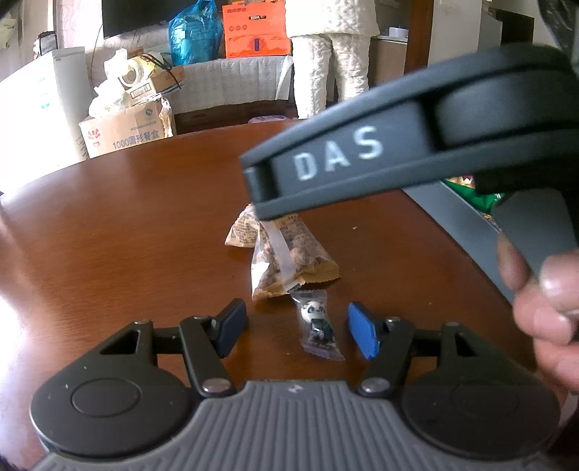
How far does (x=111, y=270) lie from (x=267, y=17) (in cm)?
174.7

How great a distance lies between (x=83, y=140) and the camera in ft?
4.121

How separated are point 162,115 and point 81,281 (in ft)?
3.929

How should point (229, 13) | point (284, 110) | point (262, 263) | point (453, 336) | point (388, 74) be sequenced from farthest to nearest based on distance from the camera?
1. point (388, 74)
2. point (284, 110)
3. point (229, 13)
4. point (262, 263)
5. point (453, 336)

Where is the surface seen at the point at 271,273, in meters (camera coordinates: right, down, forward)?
(-0.015, 0.023, 0.170)

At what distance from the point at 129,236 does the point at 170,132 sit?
120.0 cm

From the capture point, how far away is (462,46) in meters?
1.995

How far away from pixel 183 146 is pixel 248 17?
147.4 cm

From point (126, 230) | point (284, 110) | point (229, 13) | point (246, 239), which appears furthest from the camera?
point (284, 110)

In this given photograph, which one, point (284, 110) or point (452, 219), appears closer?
point (452, 219)

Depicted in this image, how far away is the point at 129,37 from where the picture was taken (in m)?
1.310

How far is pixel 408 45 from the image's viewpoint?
2.123 m

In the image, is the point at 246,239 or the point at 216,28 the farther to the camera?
the point at 216,28

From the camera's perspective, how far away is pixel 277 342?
0.153 meters

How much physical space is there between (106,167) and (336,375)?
1.452ft

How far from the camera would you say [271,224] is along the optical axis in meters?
0.174

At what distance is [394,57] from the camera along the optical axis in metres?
2.552

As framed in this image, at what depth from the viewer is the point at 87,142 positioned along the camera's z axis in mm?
1107

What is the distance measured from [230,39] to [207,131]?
1396 mm

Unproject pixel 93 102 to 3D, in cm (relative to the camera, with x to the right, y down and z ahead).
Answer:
(-115.7, -78.5, 106.3)

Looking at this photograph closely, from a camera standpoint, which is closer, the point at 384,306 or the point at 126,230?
the point at 384,306

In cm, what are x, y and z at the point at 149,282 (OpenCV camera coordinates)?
(-11.4, 3.4, 18.5)

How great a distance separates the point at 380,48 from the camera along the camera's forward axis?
8.945 ft
